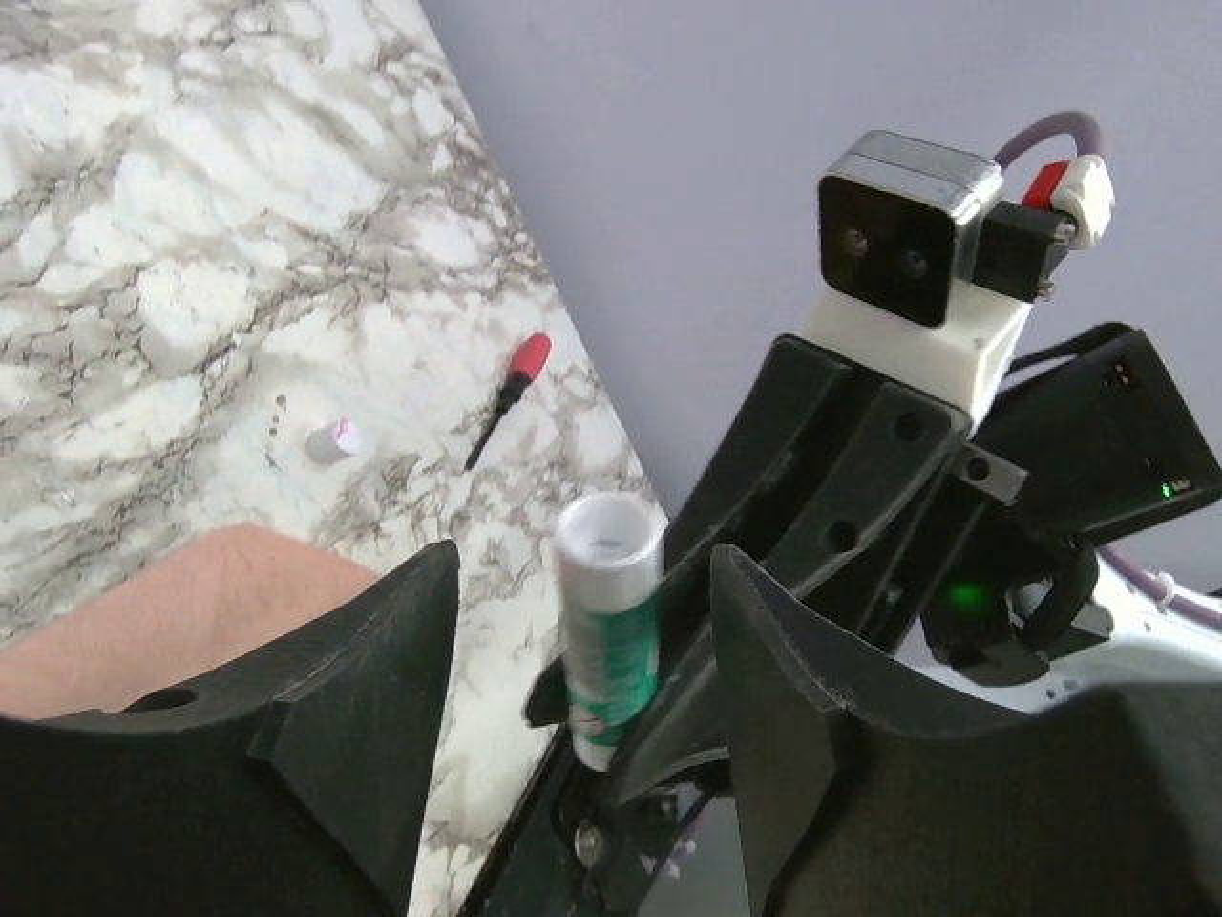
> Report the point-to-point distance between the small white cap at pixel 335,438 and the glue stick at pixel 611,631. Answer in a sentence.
A string stretched from the small white cap at pixel 335,438 to the glue stick at pixel 611,631 would measure 29 centimeters.
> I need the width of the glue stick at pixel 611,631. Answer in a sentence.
The estimated width of the glue stick at pixel 611,631 is 2 centimeters.
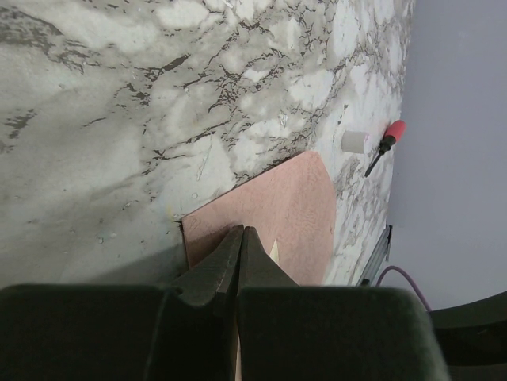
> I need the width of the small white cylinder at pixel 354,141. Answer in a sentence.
The estimated width of the small white cylinder at pixel 354,141 is 2 centimeters.
